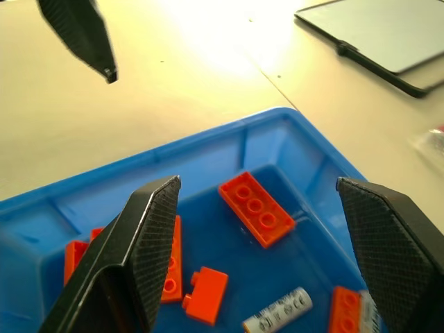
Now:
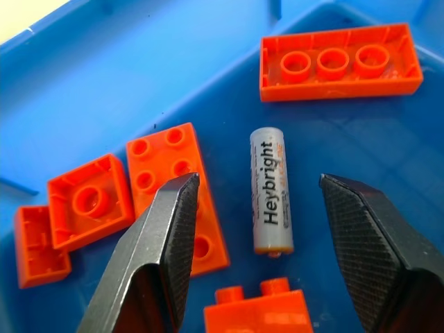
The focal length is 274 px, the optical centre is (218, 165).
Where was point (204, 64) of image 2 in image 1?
[195, 184]
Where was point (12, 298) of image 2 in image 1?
[49, 293]
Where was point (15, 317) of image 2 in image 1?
[50, 305]
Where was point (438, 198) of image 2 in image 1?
[292, 288]
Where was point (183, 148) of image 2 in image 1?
hidden
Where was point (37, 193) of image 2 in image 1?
[81, 233]
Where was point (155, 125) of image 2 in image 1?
hidden
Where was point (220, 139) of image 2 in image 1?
[193, 228]
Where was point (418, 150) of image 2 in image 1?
[292, 261]
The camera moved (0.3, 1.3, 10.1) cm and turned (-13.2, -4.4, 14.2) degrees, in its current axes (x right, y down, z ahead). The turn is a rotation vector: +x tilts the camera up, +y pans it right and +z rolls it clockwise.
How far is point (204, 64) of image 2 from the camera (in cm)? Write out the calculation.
In image 1: (195, 184)
Lens distortion: small
Corrected for the turn = (195, 184) rotated by (13.2, 4.4, -14.2) degrees = (213, 124)
Parallax in y = 124 - 64 = 60 px
Pixels from centre = 124 - 165 = -41 px
Depth = (focal length · move down - pixels from centre · move ahead) / parallax = (274 · 1.3 - (-41) · 10.1) / 60 = (356.2 - (-414.1)) / 60 = 770.3 / 60 = 12.8 cm
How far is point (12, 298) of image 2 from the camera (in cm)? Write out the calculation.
In image 1: (49, 293)
Lens distortion: small
Corrected for the turn = (49, 293) rotated by (13.2, 4.4, -14.2) degrees = (114, 249)
Parallax in x = 114 - 12 = 102 px
Pixels from centre = 114 - 218 = -104 px
Depth = (focal length · move right - pixels from centre · move ahead) / parallax = (274 · 0.3 - (-104) · 10.1) / 102 = (82.2 - (-1050.4)) / 102 = 1132.6 / 102 = 11.1 cm
